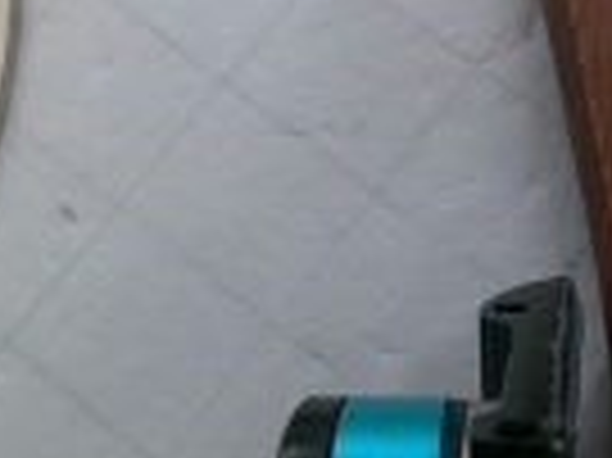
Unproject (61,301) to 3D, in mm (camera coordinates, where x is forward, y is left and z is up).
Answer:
(124, 27, -9)

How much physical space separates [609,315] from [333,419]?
0.096 feet

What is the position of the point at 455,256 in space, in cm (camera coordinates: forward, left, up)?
(11.4, -1.7, -0.3)

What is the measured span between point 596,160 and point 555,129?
0.024 meters

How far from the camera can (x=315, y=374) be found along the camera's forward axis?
11.4 centimetres

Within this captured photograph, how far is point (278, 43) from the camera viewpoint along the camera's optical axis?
0.416ft

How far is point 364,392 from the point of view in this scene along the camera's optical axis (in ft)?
0.369

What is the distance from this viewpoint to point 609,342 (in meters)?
0.090

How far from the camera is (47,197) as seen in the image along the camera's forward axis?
0.421 ft

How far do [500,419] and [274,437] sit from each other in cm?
4.8

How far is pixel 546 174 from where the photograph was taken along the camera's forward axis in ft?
0.375

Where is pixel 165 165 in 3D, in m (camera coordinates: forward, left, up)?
(0.126, 0.016, 0.007)

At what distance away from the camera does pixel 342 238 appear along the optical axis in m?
0.118

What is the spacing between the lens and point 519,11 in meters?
0.121

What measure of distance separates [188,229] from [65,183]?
16 mm

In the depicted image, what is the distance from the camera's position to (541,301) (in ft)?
0.287

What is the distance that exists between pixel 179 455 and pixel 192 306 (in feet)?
0.056

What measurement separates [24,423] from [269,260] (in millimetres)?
33
